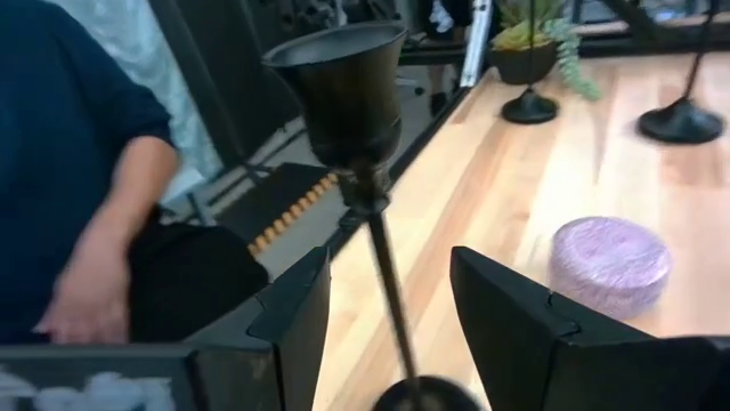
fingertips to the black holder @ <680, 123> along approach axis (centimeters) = 26.4
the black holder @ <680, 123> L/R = right
